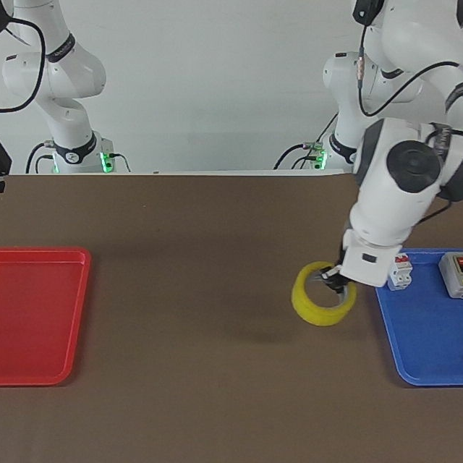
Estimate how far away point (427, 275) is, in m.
1.05
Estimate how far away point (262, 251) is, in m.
1.10
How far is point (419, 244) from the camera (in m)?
1.11
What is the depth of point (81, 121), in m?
1.22
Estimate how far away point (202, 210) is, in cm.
117.1
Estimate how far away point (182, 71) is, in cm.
166.4
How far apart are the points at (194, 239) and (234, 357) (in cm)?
32.9
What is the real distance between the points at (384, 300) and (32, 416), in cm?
76.9
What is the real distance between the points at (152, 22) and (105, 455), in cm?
135.4
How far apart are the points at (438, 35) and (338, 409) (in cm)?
66.9
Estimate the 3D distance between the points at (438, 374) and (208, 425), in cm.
48.3
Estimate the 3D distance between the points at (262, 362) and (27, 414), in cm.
47.4
